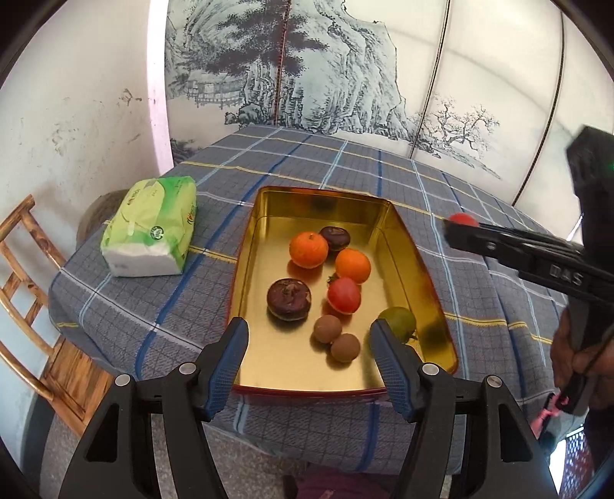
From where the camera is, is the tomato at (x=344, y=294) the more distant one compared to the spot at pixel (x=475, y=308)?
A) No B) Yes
A
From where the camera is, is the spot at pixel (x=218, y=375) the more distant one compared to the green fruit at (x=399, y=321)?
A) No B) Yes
A
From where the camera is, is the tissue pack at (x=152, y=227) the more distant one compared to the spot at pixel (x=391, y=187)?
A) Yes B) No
B
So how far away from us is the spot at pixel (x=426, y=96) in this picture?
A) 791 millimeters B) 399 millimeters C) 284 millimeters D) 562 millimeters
D
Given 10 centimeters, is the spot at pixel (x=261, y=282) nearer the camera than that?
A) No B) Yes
A
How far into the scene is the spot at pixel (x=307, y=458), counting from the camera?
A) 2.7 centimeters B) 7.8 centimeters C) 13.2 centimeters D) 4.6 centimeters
C
